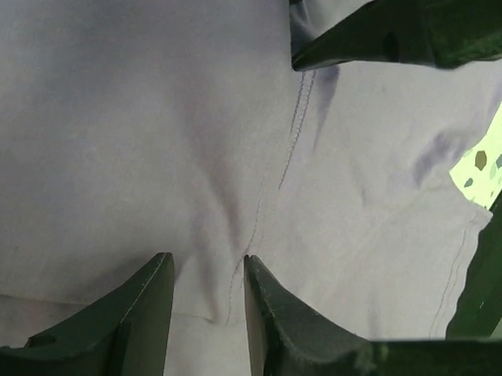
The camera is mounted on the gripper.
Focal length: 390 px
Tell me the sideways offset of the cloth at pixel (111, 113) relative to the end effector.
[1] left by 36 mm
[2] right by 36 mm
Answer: [1] left by 36 mm
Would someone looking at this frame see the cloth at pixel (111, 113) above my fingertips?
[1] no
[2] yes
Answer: [2] yes
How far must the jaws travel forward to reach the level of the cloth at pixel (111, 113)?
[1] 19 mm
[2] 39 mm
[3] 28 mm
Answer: [2] 39 mm
